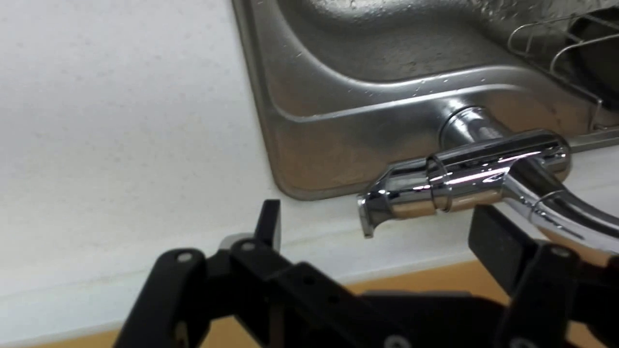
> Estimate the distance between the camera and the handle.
11.1 inches
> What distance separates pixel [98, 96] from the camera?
10.0 inches
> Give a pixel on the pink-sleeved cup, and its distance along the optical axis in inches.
This photo doesn't show any pink-sleeved cup.
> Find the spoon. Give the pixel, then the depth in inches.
There isn't a spoon in this view.
